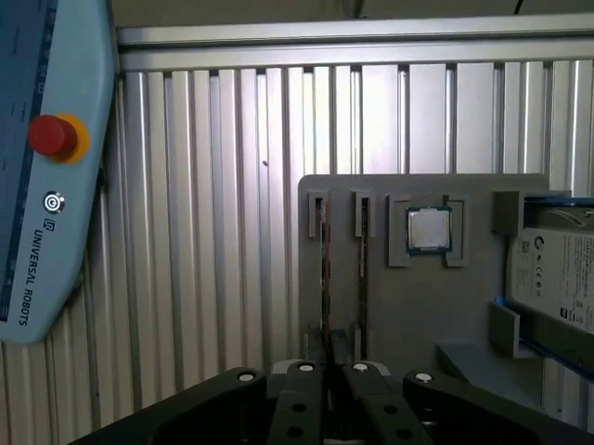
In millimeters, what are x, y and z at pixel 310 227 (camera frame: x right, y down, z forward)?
(11, 1, 301)

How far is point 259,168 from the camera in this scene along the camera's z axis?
0.310m

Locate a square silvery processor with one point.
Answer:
[429,229]

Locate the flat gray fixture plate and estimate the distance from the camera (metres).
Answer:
(408,307), 0.309 metres

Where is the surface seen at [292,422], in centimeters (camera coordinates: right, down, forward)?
(-0.1, 4.5, 8.3)

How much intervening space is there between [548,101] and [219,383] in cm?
33.7

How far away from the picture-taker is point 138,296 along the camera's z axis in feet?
1.047

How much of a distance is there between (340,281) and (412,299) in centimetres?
6.3

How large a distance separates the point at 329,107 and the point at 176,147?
5.26 inches

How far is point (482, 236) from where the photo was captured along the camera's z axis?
30.2 centimetres

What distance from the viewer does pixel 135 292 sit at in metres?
0.320

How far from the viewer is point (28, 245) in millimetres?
282

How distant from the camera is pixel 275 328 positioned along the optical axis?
31.8 cm

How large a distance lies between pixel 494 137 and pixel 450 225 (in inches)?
3.41

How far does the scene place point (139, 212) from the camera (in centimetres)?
31.4

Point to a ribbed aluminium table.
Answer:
[233,233]

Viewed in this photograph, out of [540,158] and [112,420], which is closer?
[540,158]

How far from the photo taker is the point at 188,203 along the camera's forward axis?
31.3 centimetres

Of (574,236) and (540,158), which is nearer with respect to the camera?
(574,236)

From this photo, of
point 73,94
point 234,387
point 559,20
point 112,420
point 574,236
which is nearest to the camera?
point 234,387
